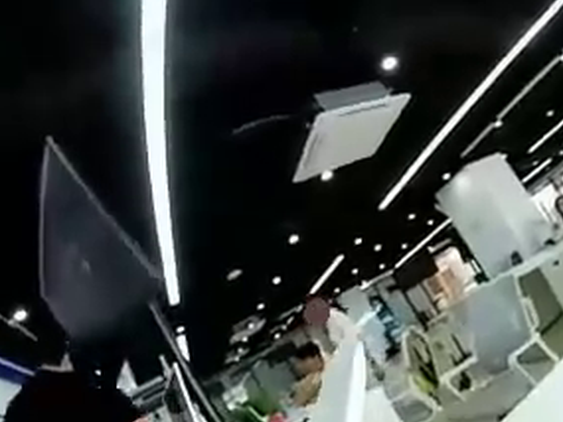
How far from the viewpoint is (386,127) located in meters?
3.590

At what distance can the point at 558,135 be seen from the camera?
17.224ft

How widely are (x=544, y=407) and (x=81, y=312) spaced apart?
99.4cm

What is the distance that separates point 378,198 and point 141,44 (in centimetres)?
416.2

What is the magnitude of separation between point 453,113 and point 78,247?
4.494 meters

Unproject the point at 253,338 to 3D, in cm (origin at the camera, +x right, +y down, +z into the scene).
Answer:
(-36.2, 156.6, 499.6)

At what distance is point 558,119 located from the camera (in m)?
5.281

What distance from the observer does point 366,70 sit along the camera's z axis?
3.393 meters

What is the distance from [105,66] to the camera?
2.205 metres

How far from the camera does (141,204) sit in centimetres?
341.5

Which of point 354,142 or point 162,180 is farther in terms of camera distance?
point 354,142

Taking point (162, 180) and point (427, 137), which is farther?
point (427, 137)

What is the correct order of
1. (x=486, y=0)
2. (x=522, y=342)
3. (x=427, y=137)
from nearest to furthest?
1. (x=522, y=342)
2. (x=486, y=0)
3. (x=427, y=137)

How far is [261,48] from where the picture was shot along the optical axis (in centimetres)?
272.6

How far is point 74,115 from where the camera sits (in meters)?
2.357

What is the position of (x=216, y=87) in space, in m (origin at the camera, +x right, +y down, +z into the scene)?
(-0.469, -0.887, 2.845)

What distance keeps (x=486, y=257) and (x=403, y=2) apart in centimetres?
385.8

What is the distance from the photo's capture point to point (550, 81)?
480.0 centimetres

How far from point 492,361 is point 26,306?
4.071 m

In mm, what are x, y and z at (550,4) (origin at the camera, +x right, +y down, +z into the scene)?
(2233, -2057, 2860)

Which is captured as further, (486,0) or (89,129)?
(486,0)

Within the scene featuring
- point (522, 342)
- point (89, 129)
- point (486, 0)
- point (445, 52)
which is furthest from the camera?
point (445, 52)

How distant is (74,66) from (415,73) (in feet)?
9.615
